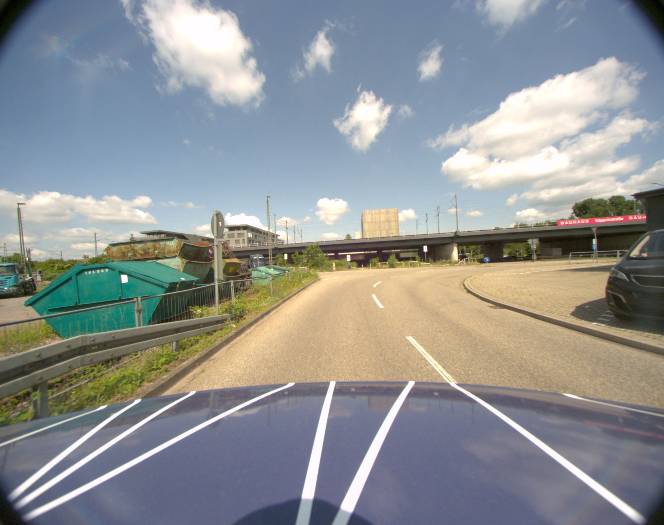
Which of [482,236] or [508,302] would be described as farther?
[482,236]

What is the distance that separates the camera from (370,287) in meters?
13.7

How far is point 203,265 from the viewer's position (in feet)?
32.7

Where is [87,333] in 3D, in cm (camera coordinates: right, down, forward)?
(-634, 176, 601)

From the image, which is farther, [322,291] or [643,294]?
[322,291]

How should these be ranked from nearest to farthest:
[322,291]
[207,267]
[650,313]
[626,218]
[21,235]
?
[650,313]
[207,267]
[322,291]
[21,235]
[626,218]

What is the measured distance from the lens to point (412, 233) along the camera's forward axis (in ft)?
176

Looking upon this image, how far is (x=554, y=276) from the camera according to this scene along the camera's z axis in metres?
12.1

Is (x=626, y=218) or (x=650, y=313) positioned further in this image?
(x=626, y=218)

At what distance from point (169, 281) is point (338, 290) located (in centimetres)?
775

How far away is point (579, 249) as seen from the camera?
60195 mm

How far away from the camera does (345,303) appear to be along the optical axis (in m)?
8.91

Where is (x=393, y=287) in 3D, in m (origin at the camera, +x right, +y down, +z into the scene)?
(3.36, 1.27, 13.07)

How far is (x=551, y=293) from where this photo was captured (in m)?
8.30

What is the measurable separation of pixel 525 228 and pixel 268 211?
2000 inches

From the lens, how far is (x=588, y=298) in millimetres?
7253

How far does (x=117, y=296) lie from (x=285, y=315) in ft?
14.3

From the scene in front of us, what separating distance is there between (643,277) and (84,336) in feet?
40.1

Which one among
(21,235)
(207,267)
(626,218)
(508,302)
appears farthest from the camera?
(626,218)

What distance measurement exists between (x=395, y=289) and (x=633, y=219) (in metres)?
62.2

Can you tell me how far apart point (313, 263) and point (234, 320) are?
1583 inches

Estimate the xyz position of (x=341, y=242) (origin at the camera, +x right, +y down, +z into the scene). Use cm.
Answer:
(198, -549, 5641)

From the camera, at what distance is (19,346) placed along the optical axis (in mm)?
5849
